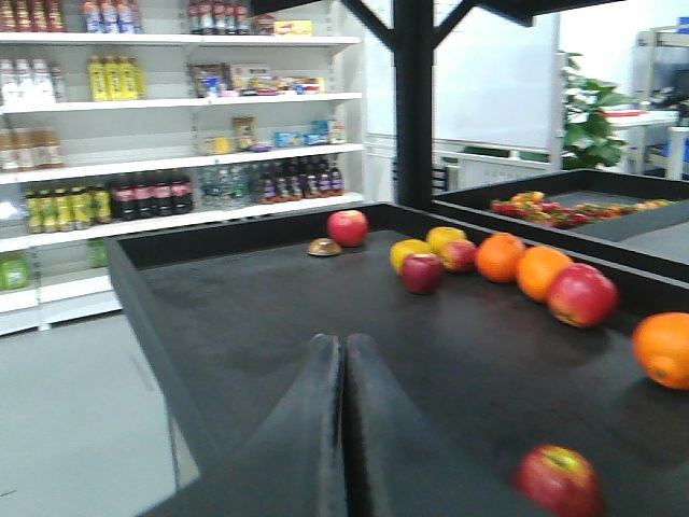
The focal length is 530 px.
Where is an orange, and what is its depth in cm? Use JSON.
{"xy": [661, 334], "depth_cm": 63.9}
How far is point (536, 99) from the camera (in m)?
1.800
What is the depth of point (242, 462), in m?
0.070
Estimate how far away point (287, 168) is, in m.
3.130
